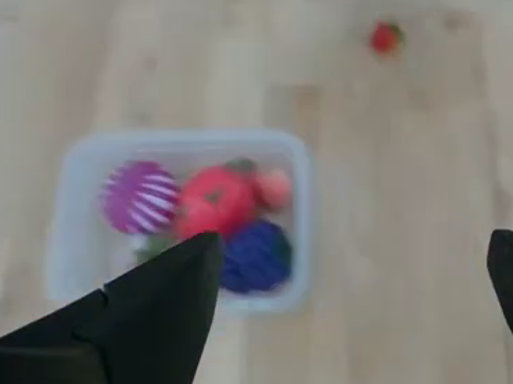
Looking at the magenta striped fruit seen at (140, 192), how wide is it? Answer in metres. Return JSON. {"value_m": 0.051}
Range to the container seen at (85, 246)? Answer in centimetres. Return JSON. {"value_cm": 31.3}
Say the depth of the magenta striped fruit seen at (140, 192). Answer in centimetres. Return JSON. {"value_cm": 31.5}
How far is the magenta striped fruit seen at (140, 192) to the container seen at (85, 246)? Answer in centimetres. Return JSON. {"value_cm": 5.4}
